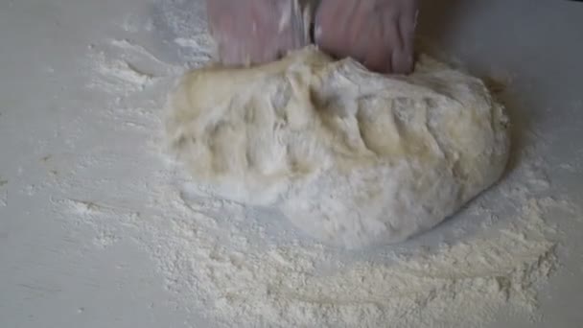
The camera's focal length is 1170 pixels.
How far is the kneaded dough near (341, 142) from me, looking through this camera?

The kneaded dough near (341, 142) lies at roughly 105 centimeters from the camera.

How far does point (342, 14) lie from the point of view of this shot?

The distance from the camera to point (342, 14) is 110 centimeters.

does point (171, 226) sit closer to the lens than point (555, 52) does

Yes.

